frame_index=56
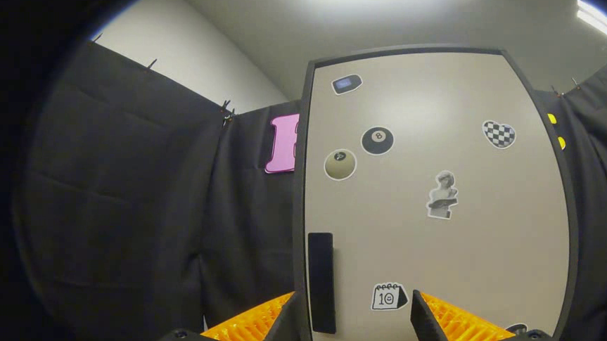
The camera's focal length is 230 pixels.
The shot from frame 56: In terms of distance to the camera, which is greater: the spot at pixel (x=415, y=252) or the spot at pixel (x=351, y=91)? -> The spot at pixel (x=351, y=91)
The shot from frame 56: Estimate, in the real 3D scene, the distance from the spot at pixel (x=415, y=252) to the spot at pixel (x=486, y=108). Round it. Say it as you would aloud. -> Nine inches
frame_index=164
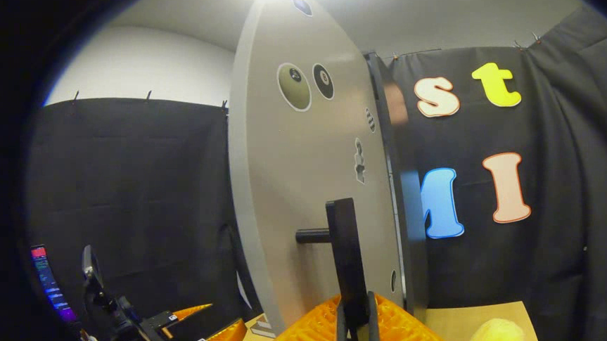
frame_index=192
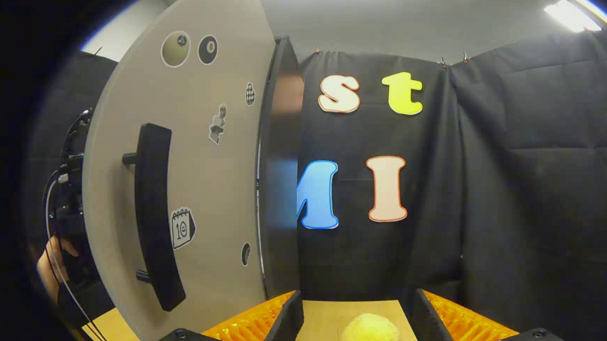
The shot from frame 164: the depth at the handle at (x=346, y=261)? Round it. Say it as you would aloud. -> Four inches
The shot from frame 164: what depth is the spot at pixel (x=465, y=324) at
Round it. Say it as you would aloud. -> Seventeen inches
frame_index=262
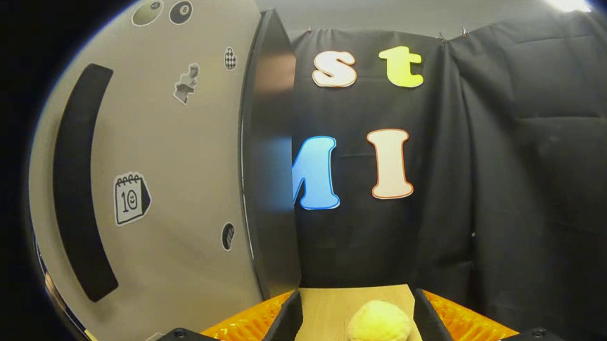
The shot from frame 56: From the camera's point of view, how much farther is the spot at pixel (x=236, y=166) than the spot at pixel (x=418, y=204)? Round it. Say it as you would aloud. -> Thirty inches
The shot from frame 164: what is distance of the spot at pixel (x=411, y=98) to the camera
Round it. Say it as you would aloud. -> Thirty-four inches
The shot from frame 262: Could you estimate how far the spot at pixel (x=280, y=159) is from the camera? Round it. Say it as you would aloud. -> Twenty-two inches
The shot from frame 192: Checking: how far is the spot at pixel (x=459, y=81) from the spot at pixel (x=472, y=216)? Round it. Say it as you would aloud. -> Twenty-nine inches
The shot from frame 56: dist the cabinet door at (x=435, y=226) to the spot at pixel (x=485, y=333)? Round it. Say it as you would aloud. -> Seven inches
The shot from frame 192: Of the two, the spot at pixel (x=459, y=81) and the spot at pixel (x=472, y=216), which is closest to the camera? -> The spot at pixel (x=472, y=216)
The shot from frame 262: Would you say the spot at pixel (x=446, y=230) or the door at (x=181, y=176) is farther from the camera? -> The spot at pixel (x=446, y=230)
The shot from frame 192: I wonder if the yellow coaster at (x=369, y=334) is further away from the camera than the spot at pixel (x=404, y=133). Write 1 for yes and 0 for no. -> 0
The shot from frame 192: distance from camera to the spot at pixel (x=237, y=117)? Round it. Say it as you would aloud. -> Fourteen inches
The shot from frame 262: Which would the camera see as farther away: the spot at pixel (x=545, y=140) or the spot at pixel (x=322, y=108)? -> The spot at pixel (x=322, y=108)
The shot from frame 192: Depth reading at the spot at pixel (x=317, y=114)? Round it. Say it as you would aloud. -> Thirty-seven inches
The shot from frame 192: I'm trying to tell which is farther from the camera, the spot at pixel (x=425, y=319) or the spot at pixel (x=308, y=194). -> The spot at pixel (x=308, y=194)
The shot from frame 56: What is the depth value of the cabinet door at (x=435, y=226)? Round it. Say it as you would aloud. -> Eight inches
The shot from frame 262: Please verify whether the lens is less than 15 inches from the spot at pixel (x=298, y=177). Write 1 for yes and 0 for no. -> 0
